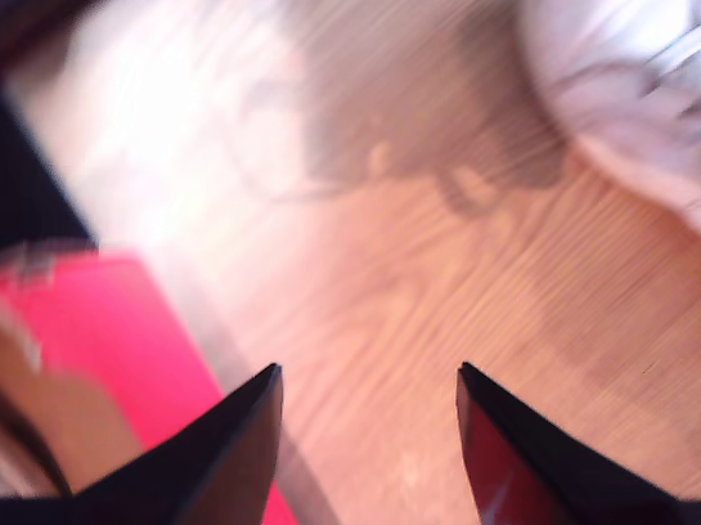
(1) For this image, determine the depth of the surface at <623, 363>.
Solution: 285 mm
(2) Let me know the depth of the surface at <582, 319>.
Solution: 287 mm
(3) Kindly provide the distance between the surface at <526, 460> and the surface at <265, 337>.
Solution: 229 mm
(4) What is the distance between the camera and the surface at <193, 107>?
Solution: 308 mm
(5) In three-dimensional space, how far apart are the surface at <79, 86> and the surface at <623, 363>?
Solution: 314 mm
